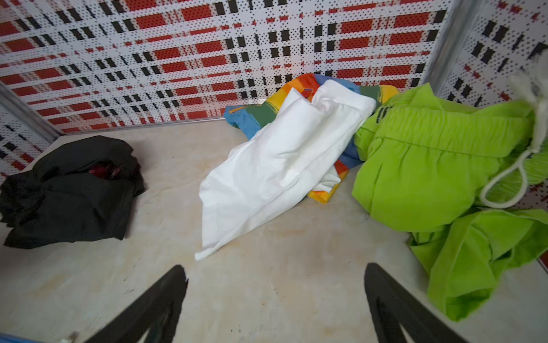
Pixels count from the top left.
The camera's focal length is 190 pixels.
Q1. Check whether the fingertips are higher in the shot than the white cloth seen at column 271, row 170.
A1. no

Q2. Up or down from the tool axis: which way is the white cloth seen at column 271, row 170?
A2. down

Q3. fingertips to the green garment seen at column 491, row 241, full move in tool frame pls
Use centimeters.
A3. 25.3 cm to the right, 8.5 cm down, 9.9 cm forward

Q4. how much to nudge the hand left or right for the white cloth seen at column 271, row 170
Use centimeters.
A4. 0.7 cm to the left

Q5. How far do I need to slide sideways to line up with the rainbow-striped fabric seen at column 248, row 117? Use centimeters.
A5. 6.7 cm to the left

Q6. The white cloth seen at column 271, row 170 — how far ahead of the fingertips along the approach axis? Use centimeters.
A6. around 22.6 cm

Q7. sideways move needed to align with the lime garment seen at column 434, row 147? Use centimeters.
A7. 20.4 cm to the right

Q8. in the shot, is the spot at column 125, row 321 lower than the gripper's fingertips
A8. yes

